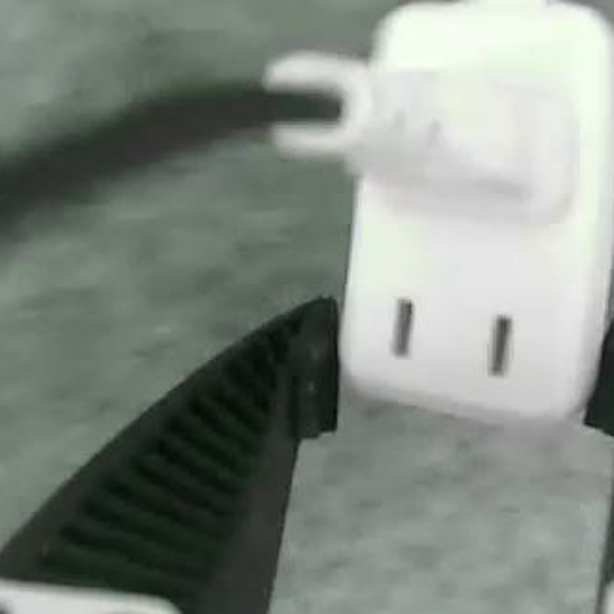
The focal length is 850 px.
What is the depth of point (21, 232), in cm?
11.9
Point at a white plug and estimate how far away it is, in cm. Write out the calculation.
Pixel: (463, 260)
Edges: (447, 2), (447, 412)
Apparent size = 412 - 2 = 410 px
Actual size ≈ 5.4 cm
Depth = focal length * actual size / apparent size = 850 * 5.4 / 410 = 11.2 cm
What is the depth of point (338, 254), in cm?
12.9
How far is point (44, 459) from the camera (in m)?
0.12
